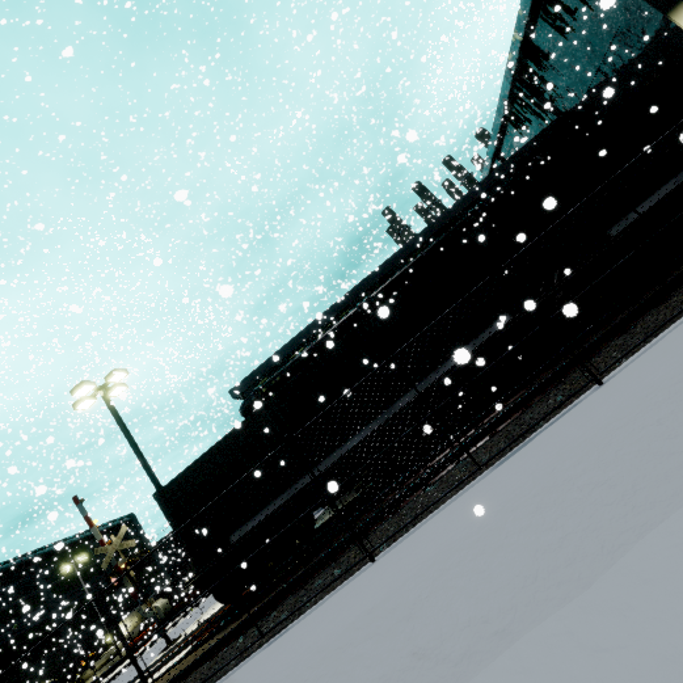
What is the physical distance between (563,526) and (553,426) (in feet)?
8.15

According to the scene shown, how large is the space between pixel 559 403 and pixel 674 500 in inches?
136

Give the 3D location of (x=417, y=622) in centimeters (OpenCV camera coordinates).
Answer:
(68, 247, 374)

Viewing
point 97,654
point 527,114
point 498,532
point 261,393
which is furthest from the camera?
point 97,654

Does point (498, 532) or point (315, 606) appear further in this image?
point (315, 606)

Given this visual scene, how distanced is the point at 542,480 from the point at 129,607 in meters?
62.3

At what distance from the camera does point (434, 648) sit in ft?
11.2

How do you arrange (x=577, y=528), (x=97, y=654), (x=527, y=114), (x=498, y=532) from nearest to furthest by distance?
(x=577, y=528) → (x=498, y=532) → (x=527, y=114) → (x=97, y=654)

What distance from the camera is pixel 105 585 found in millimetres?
50863

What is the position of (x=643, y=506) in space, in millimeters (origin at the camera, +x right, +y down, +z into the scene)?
(2256, 1232, 3125)

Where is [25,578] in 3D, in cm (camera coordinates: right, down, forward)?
(-3241, 2436, 4415)

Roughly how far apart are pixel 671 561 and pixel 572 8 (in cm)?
3110

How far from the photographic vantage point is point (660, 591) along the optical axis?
1.68 meters

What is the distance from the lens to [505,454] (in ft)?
20.1

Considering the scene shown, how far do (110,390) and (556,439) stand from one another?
17.9 metres

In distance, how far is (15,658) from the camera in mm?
38970

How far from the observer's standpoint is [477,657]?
3.05 meters

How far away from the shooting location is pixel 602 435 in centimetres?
406

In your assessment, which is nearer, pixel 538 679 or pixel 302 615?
pixel 538 679

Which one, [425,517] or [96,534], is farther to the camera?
[96,534]

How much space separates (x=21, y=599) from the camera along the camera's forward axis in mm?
42565

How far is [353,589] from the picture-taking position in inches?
224

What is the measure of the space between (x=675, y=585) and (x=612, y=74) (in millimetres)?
31008
